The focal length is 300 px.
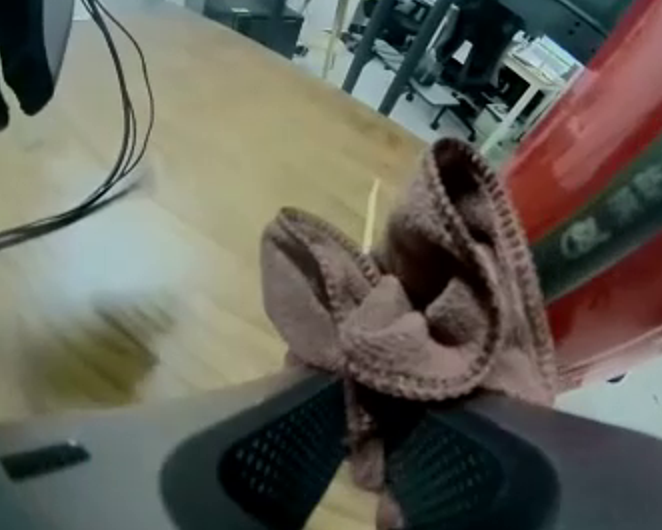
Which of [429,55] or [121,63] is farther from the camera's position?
[429,55]

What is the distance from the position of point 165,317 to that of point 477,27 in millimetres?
2312

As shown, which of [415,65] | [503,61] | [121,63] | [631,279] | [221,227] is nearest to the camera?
[631,279]

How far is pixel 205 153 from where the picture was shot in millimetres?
312

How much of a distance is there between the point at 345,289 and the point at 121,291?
206mm

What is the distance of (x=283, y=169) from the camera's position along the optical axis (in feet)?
1.10

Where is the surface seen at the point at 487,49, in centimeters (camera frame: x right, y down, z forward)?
(102.3, -140.7, 151.3)

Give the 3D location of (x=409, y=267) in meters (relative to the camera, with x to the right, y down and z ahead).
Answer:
(0.026, 0.001, 0.099)

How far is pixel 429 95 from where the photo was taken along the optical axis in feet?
2.97

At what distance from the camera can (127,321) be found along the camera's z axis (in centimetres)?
21.3

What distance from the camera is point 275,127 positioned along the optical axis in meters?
0.37

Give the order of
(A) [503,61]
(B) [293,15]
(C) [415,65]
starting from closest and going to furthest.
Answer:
(C) [415,65] → (B) [293,15] → (A) [503,61]

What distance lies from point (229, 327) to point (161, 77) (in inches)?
14.33

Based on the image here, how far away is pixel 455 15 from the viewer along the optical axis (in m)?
1.56

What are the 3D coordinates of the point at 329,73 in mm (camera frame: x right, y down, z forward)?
(-38, -1306, 1811)

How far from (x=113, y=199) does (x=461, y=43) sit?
2.28m

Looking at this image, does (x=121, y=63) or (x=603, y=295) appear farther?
(x=121, y=63)

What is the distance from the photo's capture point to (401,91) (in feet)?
3.00

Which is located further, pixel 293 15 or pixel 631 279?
pixel 293 15

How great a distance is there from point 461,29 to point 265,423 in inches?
94.11

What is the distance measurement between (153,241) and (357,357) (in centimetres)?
22.9

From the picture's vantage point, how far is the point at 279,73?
0.44 m

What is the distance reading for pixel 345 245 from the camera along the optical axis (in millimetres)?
110
